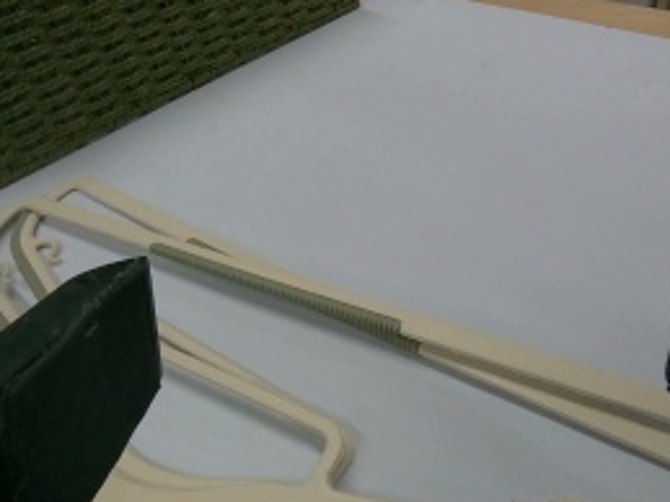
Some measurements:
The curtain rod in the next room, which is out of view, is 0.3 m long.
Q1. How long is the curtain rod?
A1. The curtain rod is 0.3 m long.

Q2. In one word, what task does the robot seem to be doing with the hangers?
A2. Grasping

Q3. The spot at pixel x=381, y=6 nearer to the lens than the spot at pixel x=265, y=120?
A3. No.

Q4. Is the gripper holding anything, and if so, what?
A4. Nothing that can be seen

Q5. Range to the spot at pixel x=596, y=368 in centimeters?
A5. About 21.5 cm.

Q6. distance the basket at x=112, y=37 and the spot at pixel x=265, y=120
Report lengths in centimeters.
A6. Best guess: 12.2 cm.

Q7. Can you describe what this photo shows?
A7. Some cream plastic clothes hangers lie on a white surface, with greenish ridged strips visible on one bar. Part of a dark green woven object is in the top left corner. A dark gripper finger comes in from the left side.

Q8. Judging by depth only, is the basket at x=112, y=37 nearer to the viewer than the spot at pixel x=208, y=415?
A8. No.

